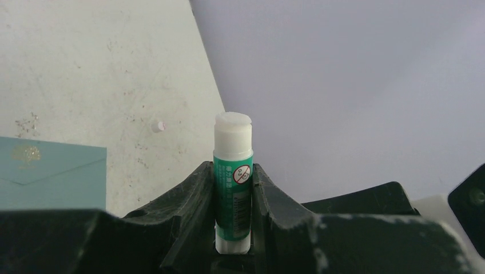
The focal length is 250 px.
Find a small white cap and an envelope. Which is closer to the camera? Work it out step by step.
Small white cap: pixel (233, 128), depth ≈ 10.8 cm
Envelope: pixel (52, 172), depth ≈ 34.0 cm
Compare the depths: 10.8 < 34.0
Closer: small white cap
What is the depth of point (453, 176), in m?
0.672
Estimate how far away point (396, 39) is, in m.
0.625
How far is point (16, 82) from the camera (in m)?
0.324
